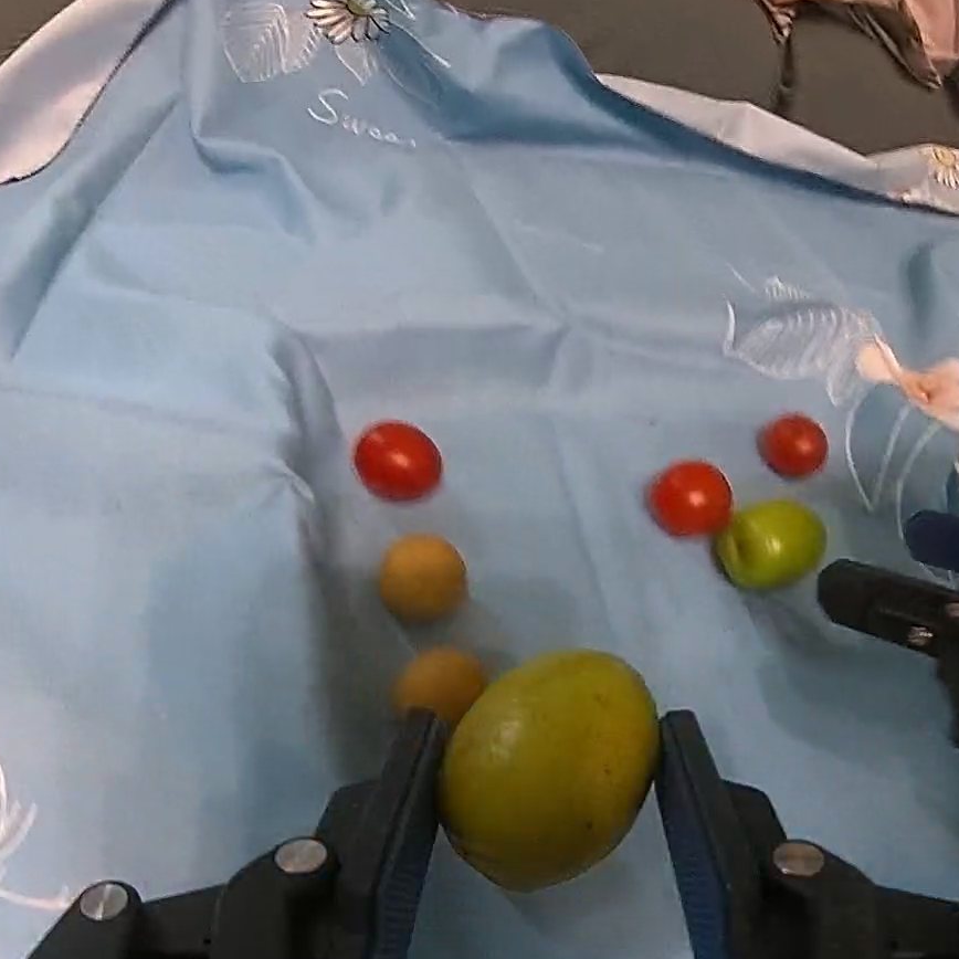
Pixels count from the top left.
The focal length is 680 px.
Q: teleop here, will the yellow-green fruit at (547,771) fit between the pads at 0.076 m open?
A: yes
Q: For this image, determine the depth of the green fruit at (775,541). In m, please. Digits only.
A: 0.225
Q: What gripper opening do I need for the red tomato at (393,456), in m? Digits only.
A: 0.030
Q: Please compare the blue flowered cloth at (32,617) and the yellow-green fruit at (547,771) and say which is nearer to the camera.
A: yellow-green fruit
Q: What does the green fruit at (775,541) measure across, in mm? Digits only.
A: 29
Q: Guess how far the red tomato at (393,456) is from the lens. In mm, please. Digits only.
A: 214
